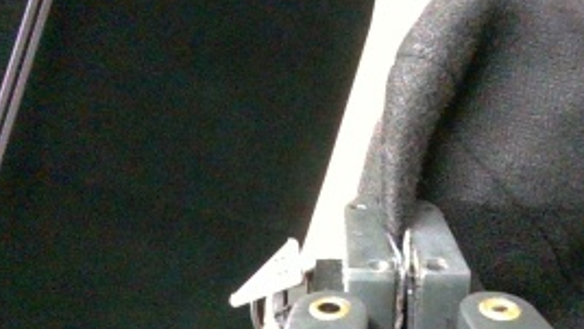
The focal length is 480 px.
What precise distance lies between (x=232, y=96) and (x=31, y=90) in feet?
1.599

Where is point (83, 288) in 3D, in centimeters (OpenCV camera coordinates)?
(-55.1, 33.5, 130.8)

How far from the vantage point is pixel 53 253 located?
1.260 meters

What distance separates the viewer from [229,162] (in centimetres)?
143.8

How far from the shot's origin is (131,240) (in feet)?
4.409

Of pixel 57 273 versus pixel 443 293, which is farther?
pixel 57 273

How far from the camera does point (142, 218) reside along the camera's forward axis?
1349mm

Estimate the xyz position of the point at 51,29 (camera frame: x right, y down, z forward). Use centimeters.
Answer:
(-55.1, -30.9, 119.0)

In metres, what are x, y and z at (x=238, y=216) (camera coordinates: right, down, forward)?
(-0.159, 0.163, 1.474)

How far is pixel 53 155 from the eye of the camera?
122.7 centimetres

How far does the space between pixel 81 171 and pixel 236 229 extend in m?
0.457

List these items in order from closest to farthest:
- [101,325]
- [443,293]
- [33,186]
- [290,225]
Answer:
[443,293] < [33,186] < [101,325] < [290,225]

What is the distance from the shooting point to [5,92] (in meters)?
1.136

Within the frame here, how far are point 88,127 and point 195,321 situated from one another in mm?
645

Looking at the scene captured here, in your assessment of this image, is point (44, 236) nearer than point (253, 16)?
Yes

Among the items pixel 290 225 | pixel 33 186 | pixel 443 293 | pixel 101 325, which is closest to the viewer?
pixel 443 293

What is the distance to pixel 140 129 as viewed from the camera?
1.312 meters

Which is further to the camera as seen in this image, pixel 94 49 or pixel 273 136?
pixel 273 136

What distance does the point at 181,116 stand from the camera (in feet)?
4.455

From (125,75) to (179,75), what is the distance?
0.448 ft

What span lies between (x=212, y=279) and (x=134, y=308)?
232 mm

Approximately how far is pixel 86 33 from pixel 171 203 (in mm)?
476

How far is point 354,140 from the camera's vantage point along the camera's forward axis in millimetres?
778
